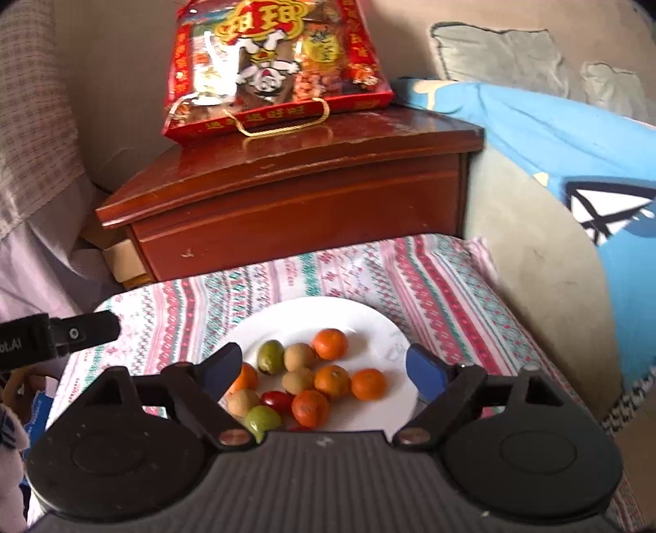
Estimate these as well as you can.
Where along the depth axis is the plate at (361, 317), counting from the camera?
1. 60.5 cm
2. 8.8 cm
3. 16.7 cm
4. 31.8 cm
4.
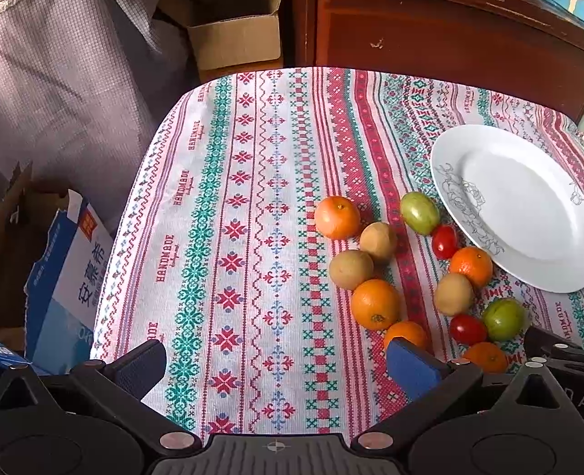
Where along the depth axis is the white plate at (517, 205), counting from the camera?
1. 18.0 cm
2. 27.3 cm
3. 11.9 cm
2.
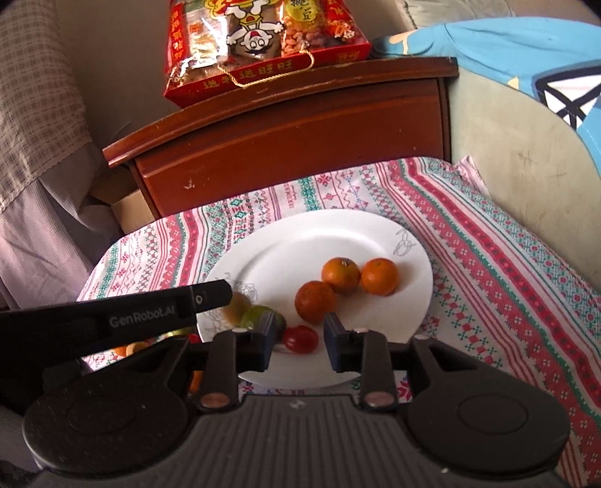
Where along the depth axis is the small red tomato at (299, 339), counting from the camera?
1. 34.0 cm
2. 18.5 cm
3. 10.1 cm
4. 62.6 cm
2.
